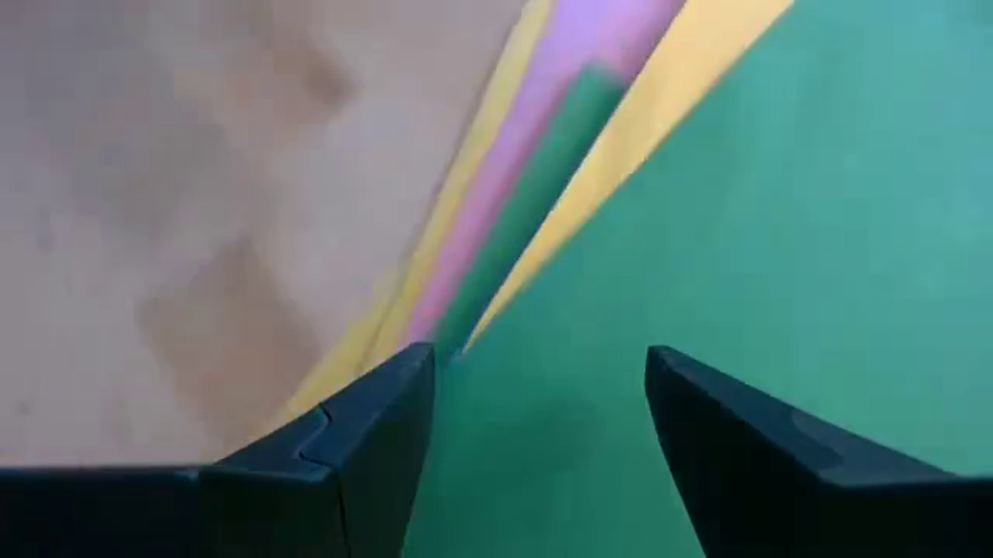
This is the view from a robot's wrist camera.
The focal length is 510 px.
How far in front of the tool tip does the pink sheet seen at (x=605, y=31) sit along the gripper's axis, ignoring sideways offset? 8.9 centimeters
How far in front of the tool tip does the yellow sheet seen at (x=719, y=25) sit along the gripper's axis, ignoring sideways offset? 8.3 centimeters
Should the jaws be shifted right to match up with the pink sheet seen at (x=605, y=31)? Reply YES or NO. YES
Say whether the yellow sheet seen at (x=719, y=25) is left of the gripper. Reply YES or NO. NO
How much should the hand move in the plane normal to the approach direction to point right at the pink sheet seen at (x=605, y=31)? right by 2.5 centimeters and up by 7.5 centimeters
